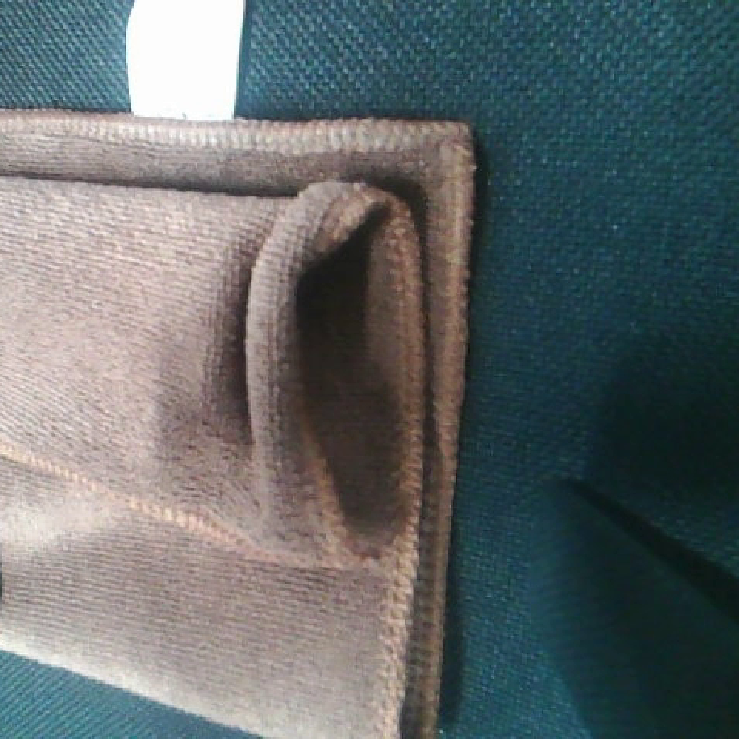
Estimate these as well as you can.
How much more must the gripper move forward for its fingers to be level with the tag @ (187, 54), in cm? 6
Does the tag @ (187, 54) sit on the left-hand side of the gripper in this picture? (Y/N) Y
